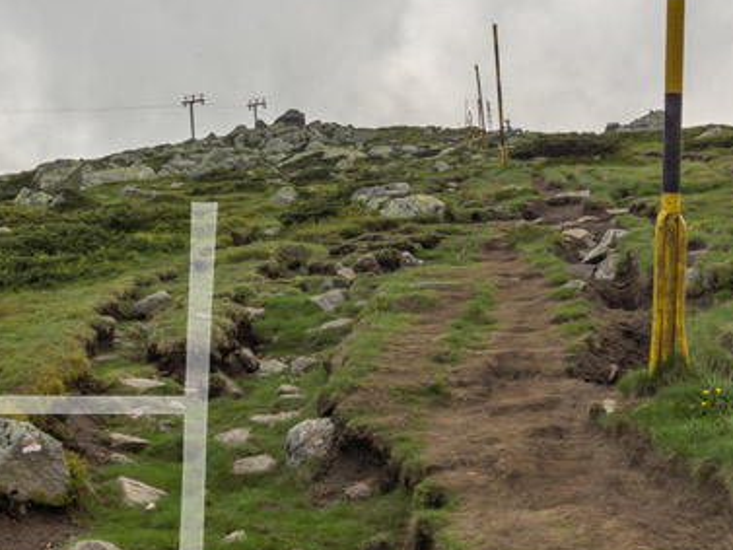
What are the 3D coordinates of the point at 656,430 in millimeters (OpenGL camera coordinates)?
(3904, -2091, -13349)

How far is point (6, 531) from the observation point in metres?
12.9

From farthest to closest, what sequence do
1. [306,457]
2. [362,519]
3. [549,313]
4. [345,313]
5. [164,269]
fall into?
[164,269] > [345,313] > [549,313] > [306,457] > [362,519]

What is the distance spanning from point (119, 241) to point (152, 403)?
22.4 metres

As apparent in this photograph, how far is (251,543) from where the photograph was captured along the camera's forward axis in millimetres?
12691

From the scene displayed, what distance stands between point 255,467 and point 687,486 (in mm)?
7089

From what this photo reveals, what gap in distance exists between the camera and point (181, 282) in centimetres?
3079

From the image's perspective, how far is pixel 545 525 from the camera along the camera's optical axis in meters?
11.6

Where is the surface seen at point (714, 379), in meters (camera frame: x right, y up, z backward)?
(5.02, -1.47, -14.28)

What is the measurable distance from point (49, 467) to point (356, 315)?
1268 centimetres

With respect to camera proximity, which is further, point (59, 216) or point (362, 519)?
point (59, 216)

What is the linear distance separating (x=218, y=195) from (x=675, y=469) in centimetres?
6061

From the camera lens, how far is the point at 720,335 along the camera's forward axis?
17.5 metres

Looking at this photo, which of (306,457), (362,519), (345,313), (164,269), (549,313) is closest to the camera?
(362,519)

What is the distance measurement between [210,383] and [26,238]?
22304mm

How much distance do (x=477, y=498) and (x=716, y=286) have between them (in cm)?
1180

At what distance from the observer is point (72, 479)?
14.2 m

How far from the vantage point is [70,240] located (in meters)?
38.9

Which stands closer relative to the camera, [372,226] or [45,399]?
[45,399]

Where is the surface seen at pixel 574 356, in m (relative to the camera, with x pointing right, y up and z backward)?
(3.89, -1.50, -18.16)

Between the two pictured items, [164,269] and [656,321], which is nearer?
[656,321]

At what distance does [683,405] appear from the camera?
13.8 m

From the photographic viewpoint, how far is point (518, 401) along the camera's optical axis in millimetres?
16504
